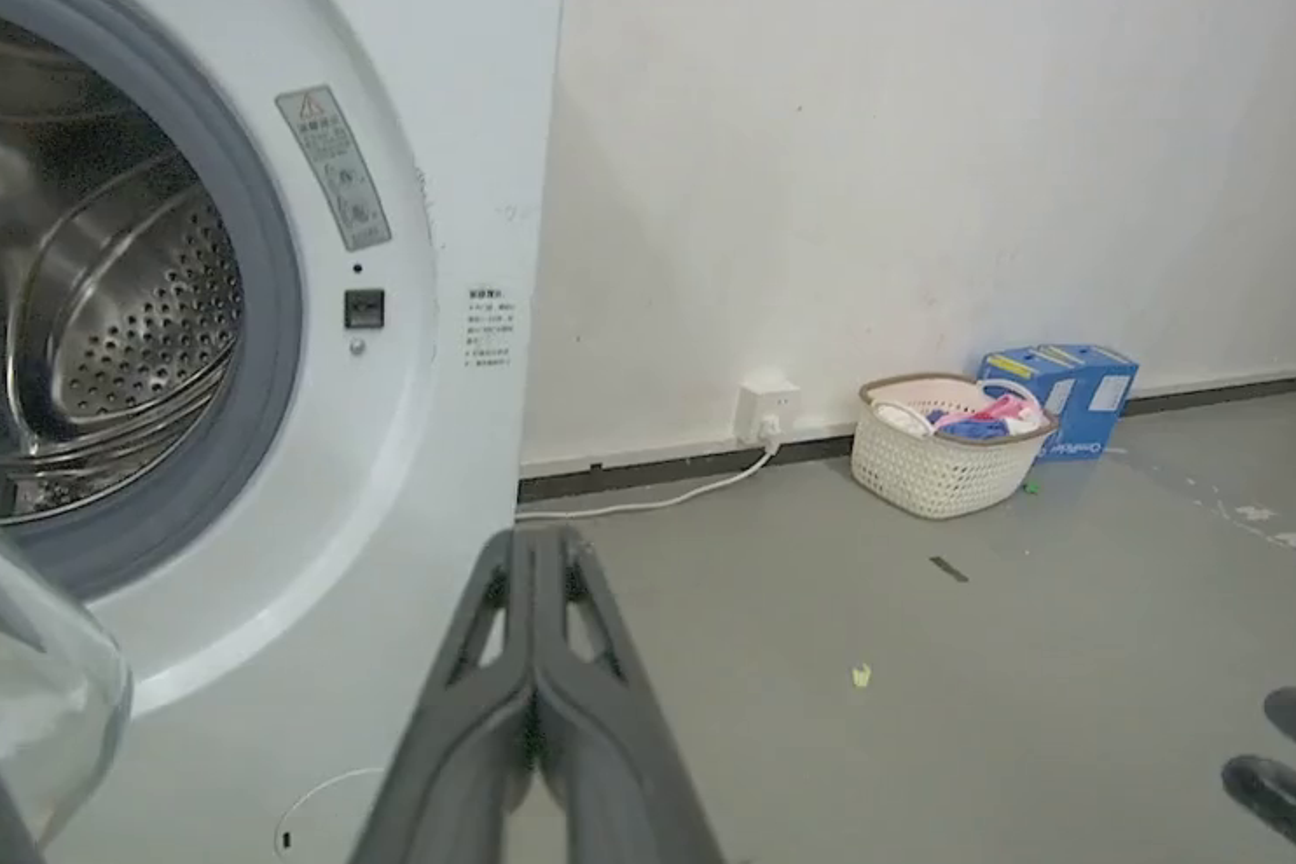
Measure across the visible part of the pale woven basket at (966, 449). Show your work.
Physical size ≈ 29.3 cm
Edges: (855, 435), (1034, 458)
Size in the image = √((1034 − 855)² + (458 − 435)²) = 180 px
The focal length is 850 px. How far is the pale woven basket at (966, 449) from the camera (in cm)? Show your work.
Distance = focal length × physical size / size in the image = 850 × 29.3 / 180 = 138.4 cm
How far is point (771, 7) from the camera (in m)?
1.035
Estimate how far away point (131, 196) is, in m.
0.711
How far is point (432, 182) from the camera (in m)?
0.429
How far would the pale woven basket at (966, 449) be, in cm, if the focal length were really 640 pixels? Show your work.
Distance = focal length × physical size / size in the image = 640 × 29.3 / 180 = 104.2 cm
